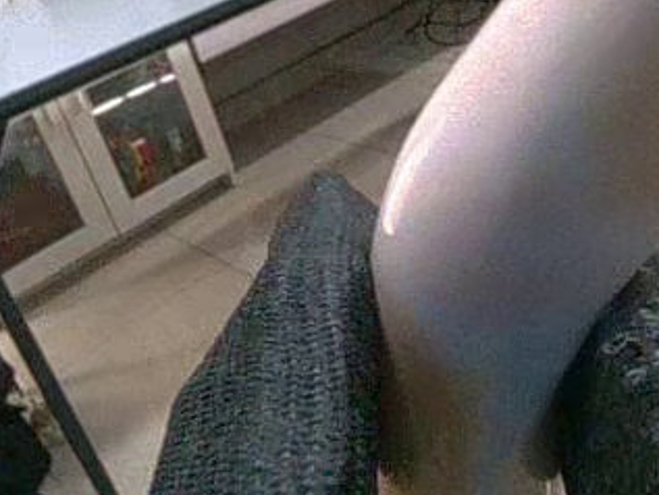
Query: Tell me which of the spot at <102, 485> and the spot at <624, 84> sits nearer to the lens. Use a full sentence.
Result: Of the spot at <102, 485> and the spot at <624, 84>, the camera is closer to the spot at <624, 84>.
Query: Can you tell how far the broom handle at <651, 59> is from the camera? Use a full sentence.
Result: The depth of the broom handle at <651, 59> is 2.4 inches.
Query: If I'm looking through this camera, how far away is the spot at <614, 196>? Use a full sentence.
Result: In camera coordinates, the spot at <614, 196> has a depth of 2.5 inches.
Query: How far into the scene is the spot at <543, 204>, counting from the camera? Use a full sentence.
Result: The camera sees the spot at <543, 204> at a depth of 2.6 inches.
Query: Give me the range from the camera to the spot at <514, 431>. Use a full sentence.
Result: The picture puts the spot at <514, 431> at a depth of 3.0 inches.
